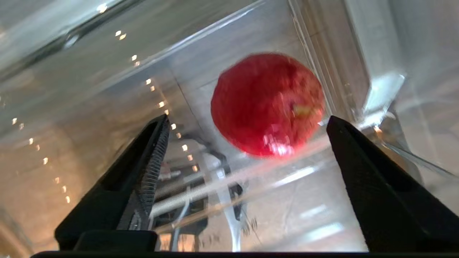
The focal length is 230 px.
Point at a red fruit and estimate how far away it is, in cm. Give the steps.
Pixel: (266, 104)
Opposite edges: (234, 145), (299, 62)
Apparent size = √((299 - 234)² + (145 - 62)²) = 105 px
True size ≈ 6.6 cm
Distance from the camera = focal length × true size / apparent size = 230 × 6.6 / 105 = 14.5 cm
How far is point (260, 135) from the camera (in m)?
0.139
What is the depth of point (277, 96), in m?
0.134
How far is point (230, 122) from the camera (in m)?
0.145
